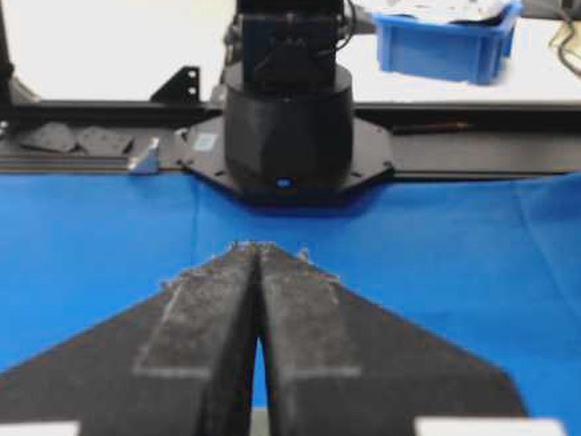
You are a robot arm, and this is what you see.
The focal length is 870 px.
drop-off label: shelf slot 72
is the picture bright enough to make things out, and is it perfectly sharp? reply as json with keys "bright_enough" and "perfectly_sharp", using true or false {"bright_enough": true, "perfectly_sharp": false}
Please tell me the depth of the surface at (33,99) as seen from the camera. roughly 90.1 cm
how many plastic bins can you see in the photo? there's one plastic bin.
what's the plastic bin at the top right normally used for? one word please storage
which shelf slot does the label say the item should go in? it should go in shelf slot 72.
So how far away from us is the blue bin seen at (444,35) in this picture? roughly 106.9 cm
